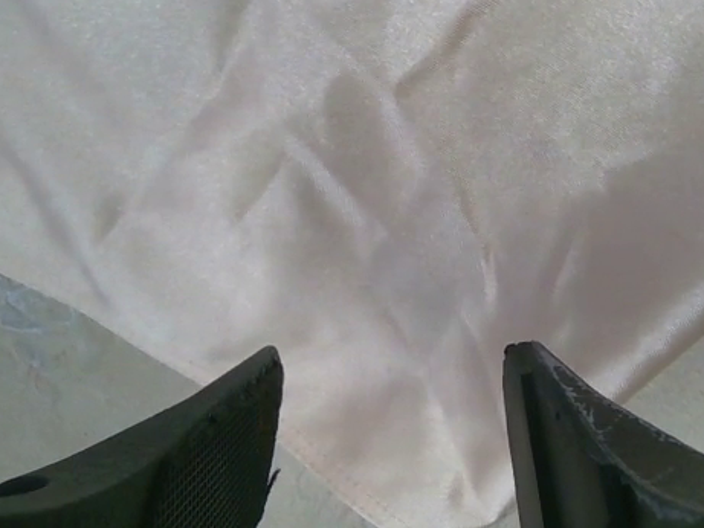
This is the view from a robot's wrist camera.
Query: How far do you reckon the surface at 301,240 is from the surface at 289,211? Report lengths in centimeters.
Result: 1
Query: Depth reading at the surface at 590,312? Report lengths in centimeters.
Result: 18
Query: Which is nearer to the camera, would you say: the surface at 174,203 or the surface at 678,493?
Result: surface at 678,493
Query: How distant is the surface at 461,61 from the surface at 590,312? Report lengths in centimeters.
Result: 8
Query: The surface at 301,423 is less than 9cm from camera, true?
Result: no
